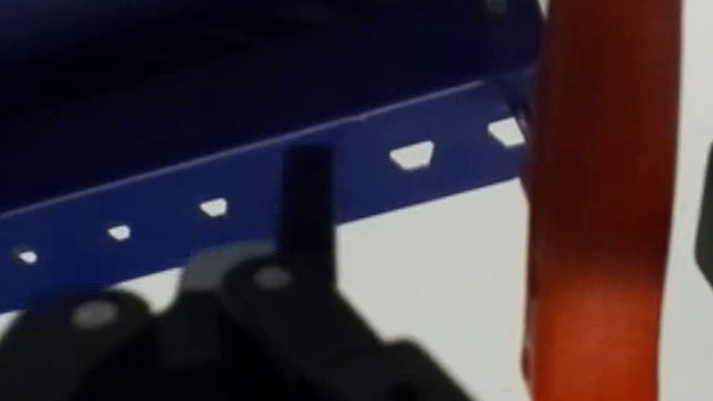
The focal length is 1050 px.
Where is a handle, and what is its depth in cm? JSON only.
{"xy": [603, 162], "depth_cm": 15.9}
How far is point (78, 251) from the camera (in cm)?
23.6
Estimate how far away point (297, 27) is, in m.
0.261
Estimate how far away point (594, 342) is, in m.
0.158
